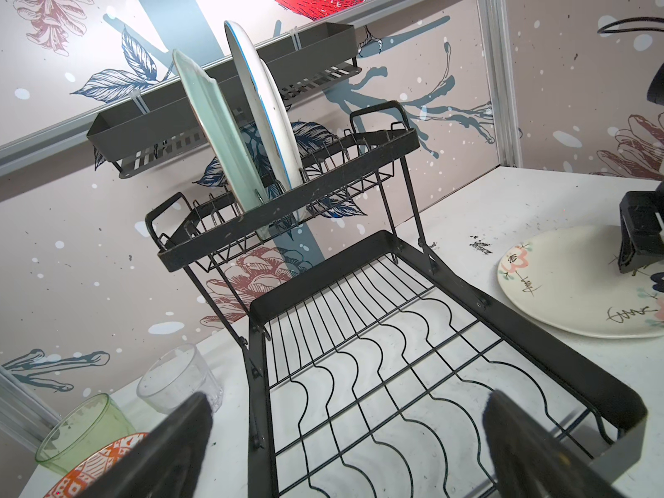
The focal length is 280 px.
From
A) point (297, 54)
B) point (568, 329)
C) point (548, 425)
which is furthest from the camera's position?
point (297, 54)

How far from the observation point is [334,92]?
594mm

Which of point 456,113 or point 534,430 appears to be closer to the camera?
point 534,430

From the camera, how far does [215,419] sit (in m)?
0.418

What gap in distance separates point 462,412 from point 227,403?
33.2cm

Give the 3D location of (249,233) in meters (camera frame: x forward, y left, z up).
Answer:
(0.254, 0.073, 0.014)

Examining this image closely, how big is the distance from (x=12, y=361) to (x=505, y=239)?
3.024 ft

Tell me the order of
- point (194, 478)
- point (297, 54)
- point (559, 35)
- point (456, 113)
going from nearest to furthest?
point (194, 478), point (297, 54), point (559, 35), point (456, 113)

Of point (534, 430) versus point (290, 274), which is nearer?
point (534, 430)

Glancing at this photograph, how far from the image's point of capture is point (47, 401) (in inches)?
23.11

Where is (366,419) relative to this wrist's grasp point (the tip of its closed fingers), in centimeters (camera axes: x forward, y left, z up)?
(21.3, -3.4, -12.5)

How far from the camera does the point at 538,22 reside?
54.4 cm

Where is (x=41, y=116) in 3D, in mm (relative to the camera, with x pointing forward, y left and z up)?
(469, 468, 200)

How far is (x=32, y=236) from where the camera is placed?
510mm

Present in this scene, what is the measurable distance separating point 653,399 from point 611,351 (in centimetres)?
4.9

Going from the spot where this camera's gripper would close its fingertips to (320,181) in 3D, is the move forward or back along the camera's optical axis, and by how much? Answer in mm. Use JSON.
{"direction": "forward", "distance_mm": 163}

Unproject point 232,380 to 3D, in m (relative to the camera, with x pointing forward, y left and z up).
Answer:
(0.468, 0.161, -0.200)

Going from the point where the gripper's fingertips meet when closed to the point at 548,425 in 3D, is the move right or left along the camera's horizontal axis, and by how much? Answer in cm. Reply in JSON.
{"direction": "right", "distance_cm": 19.1}

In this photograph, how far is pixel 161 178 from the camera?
54.7 centimetres

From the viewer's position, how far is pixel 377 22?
1.880 ft

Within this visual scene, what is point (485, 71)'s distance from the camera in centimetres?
66.9

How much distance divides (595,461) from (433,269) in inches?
9.95

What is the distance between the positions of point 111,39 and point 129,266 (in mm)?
369

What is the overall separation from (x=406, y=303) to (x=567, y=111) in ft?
1.797

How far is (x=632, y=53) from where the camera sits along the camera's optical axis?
0.438 metres

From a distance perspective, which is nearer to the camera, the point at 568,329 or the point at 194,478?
the point at 194,478

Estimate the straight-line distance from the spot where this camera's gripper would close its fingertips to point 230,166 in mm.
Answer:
209
